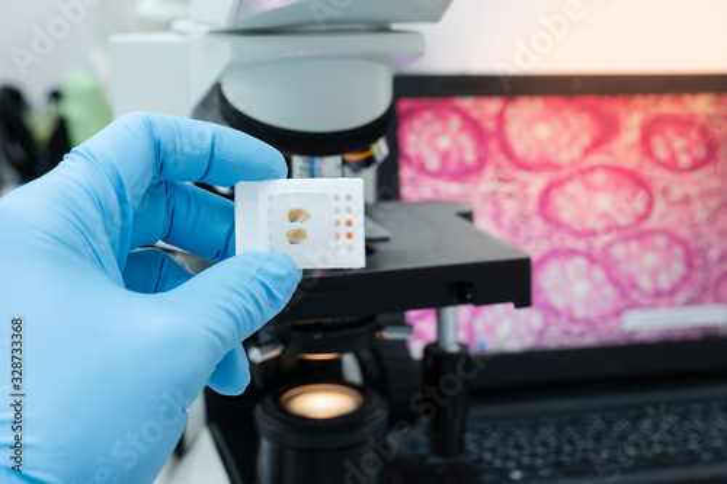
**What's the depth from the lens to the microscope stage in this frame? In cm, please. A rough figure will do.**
Estimated at 51 centimeters.

